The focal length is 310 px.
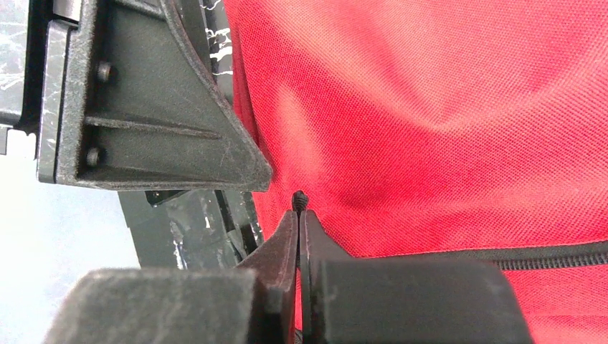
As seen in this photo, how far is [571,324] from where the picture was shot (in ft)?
0.476

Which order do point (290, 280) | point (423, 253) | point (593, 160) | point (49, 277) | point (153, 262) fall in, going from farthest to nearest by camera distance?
point (49, 277) > point (153, 262) > point (423, 253) > point (593, 160) > point (290, 280)

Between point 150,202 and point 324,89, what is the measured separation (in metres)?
0.261

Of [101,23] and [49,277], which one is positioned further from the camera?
[49,277]

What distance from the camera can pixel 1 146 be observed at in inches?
3.71

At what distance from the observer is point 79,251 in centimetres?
36.8

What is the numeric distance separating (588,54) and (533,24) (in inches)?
0.93

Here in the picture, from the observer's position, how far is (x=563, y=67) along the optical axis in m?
0.120

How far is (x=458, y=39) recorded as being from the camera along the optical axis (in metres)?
0.141

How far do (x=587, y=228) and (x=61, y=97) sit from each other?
0.192 meters

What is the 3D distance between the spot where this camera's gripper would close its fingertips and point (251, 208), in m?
0.153

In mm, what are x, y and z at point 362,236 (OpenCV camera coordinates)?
(31, 33, 168)

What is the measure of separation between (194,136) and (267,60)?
0.224 feet

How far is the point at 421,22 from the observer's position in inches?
5.84

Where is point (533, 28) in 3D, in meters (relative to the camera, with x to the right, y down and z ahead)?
(0.094, -0.060, 0.126)

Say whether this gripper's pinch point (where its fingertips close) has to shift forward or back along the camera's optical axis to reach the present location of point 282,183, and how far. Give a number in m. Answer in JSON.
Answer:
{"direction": "forward", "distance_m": 0.039}

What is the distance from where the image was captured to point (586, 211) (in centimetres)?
11.9

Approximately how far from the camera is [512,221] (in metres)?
0.134

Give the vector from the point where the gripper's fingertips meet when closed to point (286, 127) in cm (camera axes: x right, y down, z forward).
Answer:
(-0.3, -4.5, 2.9)

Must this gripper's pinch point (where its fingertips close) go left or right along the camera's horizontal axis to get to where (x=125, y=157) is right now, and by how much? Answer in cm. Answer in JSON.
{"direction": "left", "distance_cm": 6.2}

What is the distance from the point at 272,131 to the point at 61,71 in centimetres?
10.7

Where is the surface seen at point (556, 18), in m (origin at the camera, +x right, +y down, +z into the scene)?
(0.100, -0.062, 0.122)

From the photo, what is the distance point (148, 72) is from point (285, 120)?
0.262 feet

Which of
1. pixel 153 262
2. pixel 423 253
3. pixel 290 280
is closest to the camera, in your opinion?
pixel 290 280

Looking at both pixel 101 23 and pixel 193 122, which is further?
pixel 193 122

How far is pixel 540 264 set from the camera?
0.131m

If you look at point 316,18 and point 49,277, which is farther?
point 49,277
